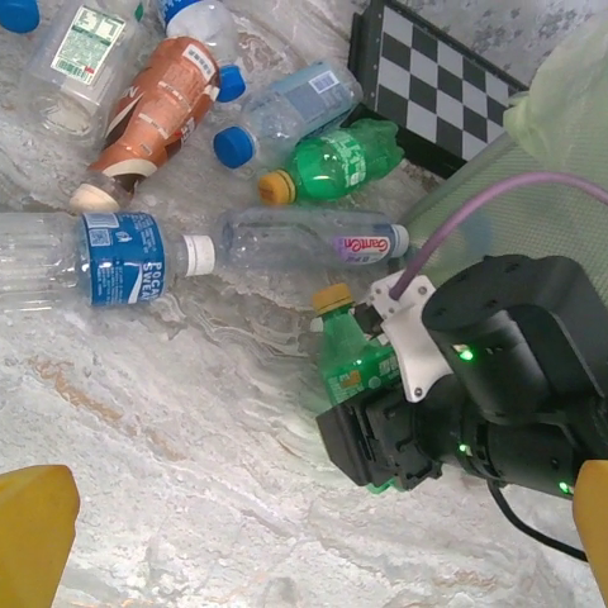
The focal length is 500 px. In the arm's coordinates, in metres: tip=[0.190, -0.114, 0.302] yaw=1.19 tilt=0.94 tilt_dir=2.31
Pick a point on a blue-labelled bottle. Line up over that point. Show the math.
Blue-labelled bottle: at (305, 104)
Spot straight below the gripper: (102, 492)
Gap right in the picture ≈ 0.114 m
Gap up in the picture ≈ 0.324 m
Picture right, in the arm's axes = (cos(yaw), sin(yaw)) = (cos(1.19), sin(1.19)) = (0.372, 0.928)
Picture up, in the arm's axes = (-sin(yaw), cos(yaw)) = (-0.928, 0.372)
Move = gap right × picture right + gap up × picture up = 0.114 × (0.372, 0.928) + 0.324 × (-0.928, 0.372) = (-0.258, 0.226) m
Goal = tip + move = (0.190, -0.114) + (-0.258, 0.226) = (-0.068, 0.112) m
Length of the move = √((-0.258)² + 0.226²) = 0.343 m
Already lined up (within 0.02 m)? 0.343 ≥ 0.02, so no
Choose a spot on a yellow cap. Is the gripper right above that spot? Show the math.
Yellow cap: at (278, 189)
Spot straight below the gripper: (102, 492)
Gap right in the picture ≈ 0.097 m
Gap up in the picture ≈ 0.240 m
Picture right, in the arm's axes = (cos(yaw), sin(yaw)) = (cos(1.19), sin(1.19)) = (0.372, 0.928)
Picture up, in the arm's axes = (-sin(yaw), cos(yaw)) = (-0.928, 0.372)
Move = gap right × picture right + gap up × picture up = 0.097 × (0.372, 0.928) + 0.240 × (-0.928, 0.372) = (-0.187, 0.179) m
Goal = tip + move = (0.190, -0.114) + (-0.187, 0.179) = (0.003, 0.065) m
Length of the move = √((-0.187)² + 0.179²) = 0.259 m
Lined up (within 0.02 m)? 0.259 ≥ 0.02, so no
